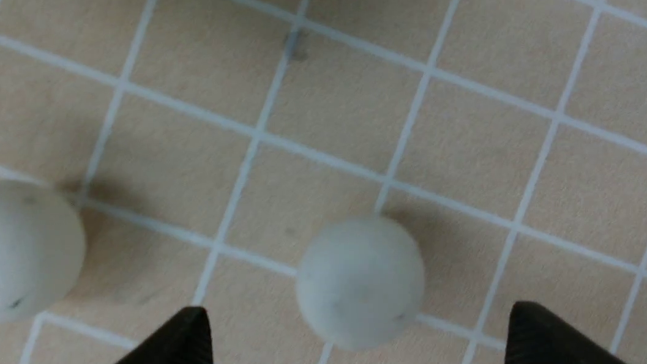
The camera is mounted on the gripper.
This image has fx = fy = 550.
1. Given pixel (37, 271) and pixel (489, 271), return the one farther from the camera.
a: pixel (37, 271)
b: pixel (489, 271)
b
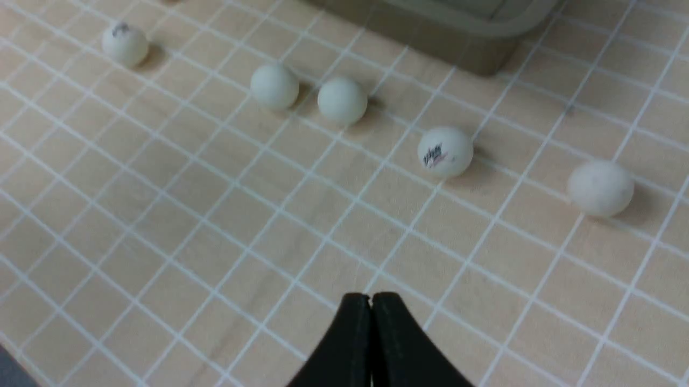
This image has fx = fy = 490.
2. Given pixel (151, 76) and pixel (655, 275), return the one farther from the camera.
a: pixel (655, 275)
b: pixel (151, 76)
b
